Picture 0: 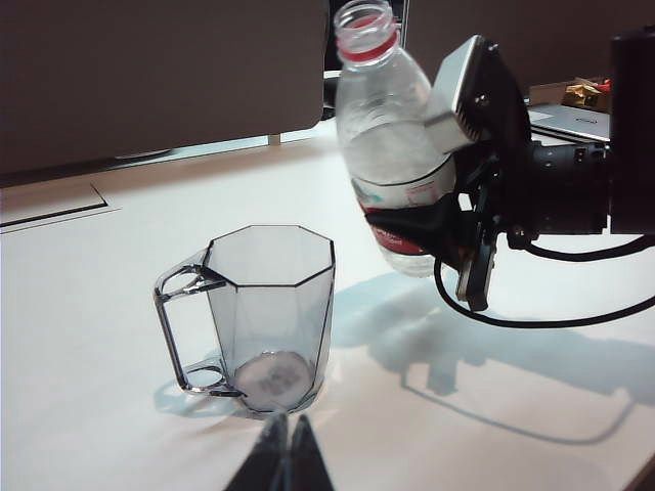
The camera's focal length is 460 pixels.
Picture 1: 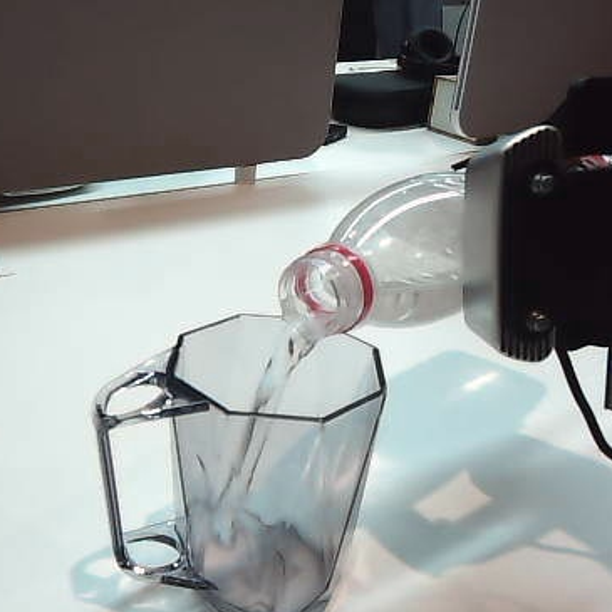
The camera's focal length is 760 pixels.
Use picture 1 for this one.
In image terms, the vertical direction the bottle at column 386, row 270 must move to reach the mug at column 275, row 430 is down.
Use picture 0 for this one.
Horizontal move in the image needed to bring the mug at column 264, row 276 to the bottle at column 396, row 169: right.
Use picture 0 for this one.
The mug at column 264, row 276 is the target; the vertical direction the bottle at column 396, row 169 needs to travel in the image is down.
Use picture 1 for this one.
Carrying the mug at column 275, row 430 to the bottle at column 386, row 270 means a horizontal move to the right in the frame.
